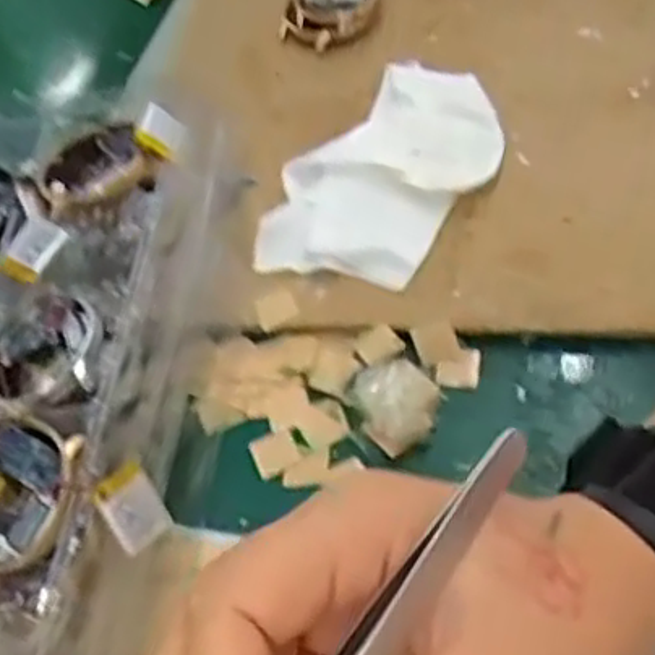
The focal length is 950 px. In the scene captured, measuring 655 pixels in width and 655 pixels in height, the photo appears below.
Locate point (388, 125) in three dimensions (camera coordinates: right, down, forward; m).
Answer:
(0.025, -0.084, 0.393)

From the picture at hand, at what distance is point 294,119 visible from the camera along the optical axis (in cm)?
42.8

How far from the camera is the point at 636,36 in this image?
426 millimetres

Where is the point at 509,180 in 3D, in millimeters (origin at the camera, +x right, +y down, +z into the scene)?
(74, -59, 379)

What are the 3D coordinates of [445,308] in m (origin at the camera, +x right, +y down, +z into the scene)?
(0.044, -0.007, 0.353)

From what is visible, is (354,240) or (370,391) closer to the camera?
(370,391)

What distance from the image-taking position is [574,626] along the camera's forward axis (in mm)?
201

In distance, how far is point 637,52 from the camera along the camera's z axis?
0.420 m

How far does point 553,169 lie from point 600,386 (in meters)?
0.098

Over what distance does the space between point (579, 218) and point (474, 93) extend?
7.9cm

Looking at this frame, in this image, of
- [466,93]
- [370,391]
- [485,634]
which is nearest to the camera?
[485,634]

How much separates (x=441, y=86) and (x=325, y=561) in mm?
260

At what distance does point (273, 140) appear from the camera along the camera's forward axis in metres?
0.419

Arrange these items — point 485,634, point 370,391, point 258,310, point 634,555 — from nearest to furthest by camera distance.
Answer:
point 485,634 < point 634,555 < point 370,391 < point 258,310

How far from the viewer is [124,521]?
271 millimetres

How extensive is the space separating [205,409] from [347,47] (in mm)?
197

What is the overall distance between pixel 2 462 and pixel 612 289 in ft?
0.708

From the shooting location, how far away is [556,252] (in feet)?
1.171

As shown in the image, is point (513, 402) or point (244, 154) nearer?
point (513, 402)

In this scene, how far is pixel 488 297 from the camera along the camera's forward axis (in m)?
0.351

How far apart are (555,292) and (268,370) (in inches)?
4.33

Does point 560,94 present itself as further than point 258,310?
Yes

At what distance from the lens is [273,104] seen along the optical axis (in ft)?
1.422
